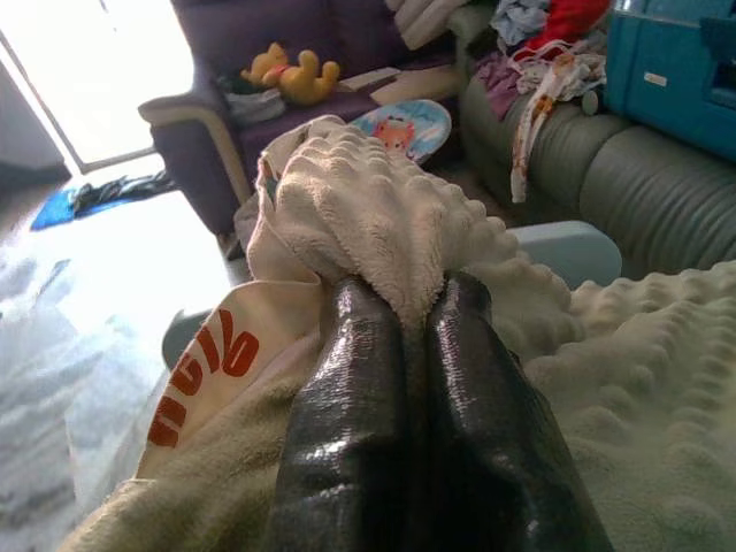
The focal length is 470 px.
- Is the distance from the camera to pixel (607,150) smaller than the distance from the camera to pixel (538,316)?
- Nope
- how far apart pixel (650,67) and pixel (607,150)
- 14.9cm
- How far does the camera sit from pixel (240,505)?
- 7.2cm
- Does pixel (553,128) fall at a range of less than 50cm from the camera?
- Nope
- Tell me the distance from the viewpoint to pixel (543,139).
- 102.3cm
